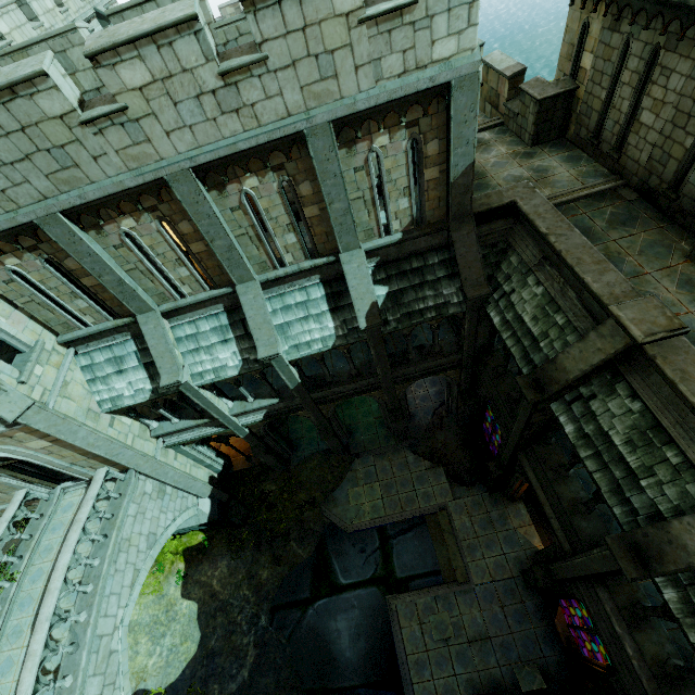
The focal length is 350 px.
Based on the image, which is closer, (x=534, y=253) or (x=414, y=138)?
(x=414, y=138)

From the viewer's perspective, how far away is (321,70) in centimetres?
663

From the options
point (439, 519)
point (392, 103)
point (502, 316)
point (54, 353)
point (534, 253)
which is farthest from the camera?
point (439, 519)

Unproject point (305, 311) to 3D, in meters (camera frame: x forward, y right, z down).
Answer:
(10.95, -1.32, -1.15)

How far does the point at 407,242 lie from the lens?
33.9 feet

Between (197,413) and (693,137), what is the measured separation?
1658cm

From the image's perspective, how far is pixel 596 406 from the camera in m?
7.66

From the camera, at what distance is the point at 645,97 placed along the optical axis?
344 inches

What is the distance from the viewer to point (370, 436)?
1816cm

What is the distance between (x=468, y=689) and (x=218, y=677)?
9.55 metres

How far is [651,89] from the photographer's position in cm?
855

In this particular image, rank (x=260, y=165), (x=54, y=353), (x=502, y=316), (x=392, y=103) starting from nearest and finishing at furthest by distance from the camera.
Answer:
(x=392, y=103), (x=260, y=165), (x=502, y=316), (x=54, y=353)

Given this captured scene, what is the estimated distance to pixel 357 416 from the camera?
18.9m

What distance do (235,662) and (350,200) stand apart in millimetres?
17864

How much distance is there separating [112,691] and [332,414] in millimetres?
10681

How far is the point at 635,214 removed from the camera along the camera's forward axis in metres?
9.36

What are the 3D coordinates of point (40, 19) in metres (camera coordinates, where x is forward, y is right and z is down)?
(14.31, -12.64, -13.53)

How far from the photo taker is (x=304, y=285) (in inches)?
427

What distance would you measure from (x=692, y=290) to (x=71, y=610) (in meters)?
18.4

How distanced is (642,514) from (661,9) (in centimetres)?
1091

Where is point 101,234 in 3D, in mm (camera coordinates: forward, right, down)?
(8586, -6077, -2804)

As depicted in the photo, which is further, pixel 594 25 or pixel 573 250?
pixel 594 25

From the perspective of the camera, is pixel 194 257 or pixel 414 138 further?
pixel 194 257
